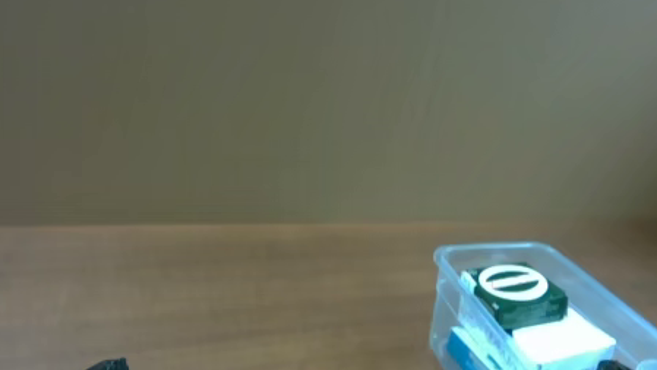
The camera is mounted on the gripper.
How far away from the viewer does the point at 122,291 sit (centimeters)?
roughly 50.3 centimeters
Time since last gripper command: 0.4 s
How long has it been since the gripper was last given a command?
0.4 s
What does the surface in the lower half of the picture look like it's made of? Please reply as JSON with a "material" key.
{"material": "wood"}
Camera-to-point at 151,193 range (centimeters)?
roughly 62.1 centimeters
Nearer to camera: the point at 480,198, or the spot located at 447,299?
the spot located at 447,299
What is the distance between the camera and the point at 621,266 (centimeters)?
roughly 62.2 centimeters
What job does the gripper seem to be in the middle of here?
possibly picking or placing items in a bin
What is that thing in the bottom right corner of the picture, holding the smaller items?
a clear plastic bin
